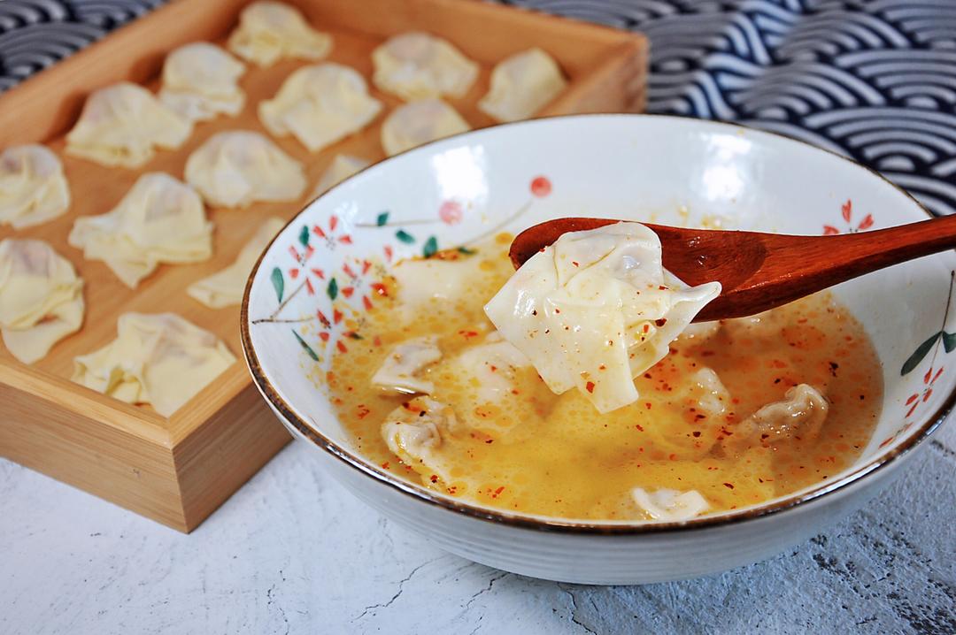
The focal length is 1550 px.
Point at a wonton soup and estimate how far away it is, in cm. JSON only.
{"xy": [600, 384], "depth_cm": 41.2}
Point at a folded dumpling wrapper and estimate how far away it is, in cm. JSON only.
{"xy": [597, 310], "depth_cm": 41.4}
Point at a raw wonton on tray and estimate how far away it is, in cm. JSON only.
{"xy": [126, 127], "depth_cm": 62.0}
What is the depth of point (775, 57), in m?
0.698
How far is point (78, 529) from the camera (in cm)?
44.5
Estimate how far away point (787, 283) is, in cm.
41.3
